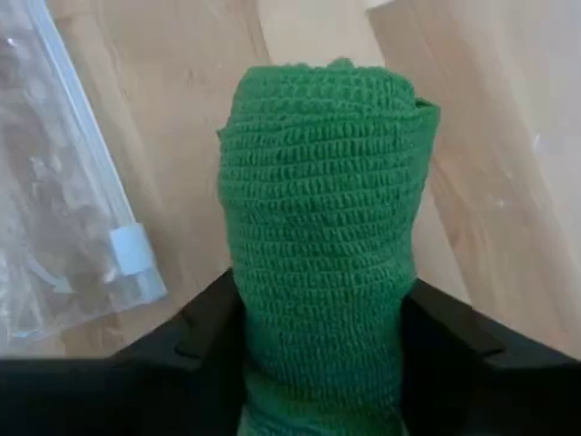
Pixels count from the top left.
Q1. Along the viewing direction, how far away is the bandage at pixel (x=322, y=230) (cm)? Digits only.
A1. 7.5

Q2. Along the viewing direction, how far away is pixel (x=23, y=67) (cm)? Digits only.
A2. 11.8

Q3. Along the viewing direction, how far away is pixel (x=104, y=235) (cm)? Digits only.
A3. 12.1

